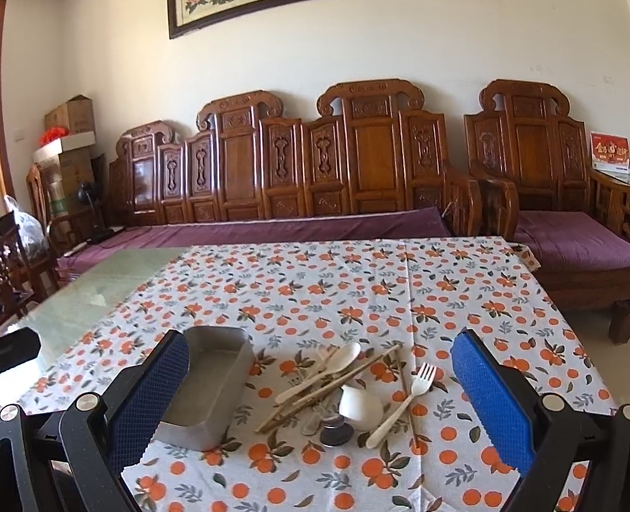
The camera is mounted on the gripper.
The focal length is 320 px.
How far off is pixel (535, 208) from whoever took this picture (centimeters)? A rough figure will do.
About 131 centimeters.
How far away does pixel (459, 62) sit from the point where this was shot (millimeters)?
About 1270 millimeters.
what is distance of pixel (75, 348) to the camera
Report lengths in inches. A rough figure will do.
About 22 inches.
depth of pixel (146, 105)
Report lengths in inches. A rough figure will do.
About 67 inches.
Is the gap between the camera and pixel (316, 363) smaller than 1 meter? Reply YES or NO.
YES.
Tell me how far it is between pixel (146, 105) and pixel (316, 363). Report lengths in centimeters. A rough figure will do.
About 199 centimeters.
